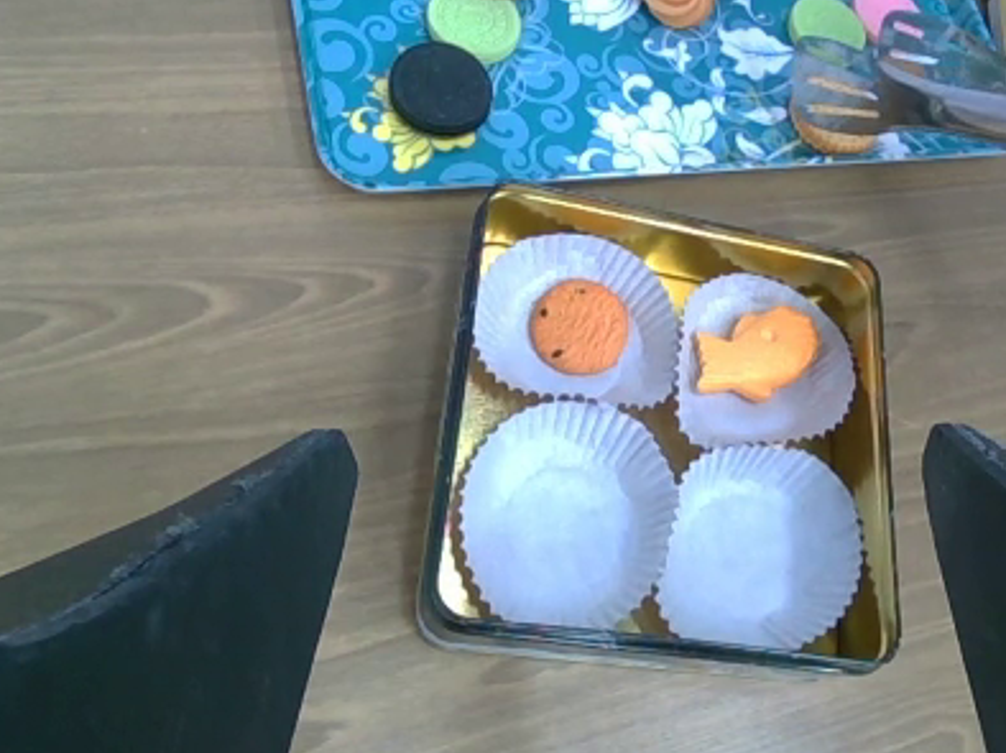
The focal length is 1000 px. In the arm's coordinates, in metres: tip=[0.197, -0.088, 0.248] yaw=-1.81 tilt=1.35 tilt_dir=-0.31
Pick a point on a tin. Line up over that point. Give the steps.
Tin: at (445, 534)
Where the gripper would land: (453, 670)
Offset right in the image ~ -0.009 m
Offset up in the image ~ 0.044 m
Image right, in the arm's axes = (cos(yaw), sin(yaw)) = (cos(-1.81), sin(-1.81)) = (-0.237, -0.972)
Image up, in the arm's axes = (-sin(yaw), cos(yaw)) = (0.972, -0.237)
Move = offset right * image right + offset up * image up = -0.009 * (-0.237, -0.972) + 0.044 * (0.972, -0.237) = (0.045, -0.002) m
Target = tip + move = (0.197, -0.088) + (0.045, -0.002) = (0.242, -0.090) m
Distance to move = sqrt(0.045**2 + (-0.002)**2) = 0.045 m
Already lined up (within 0.02 m)? 0.045 >= 0.02, so no
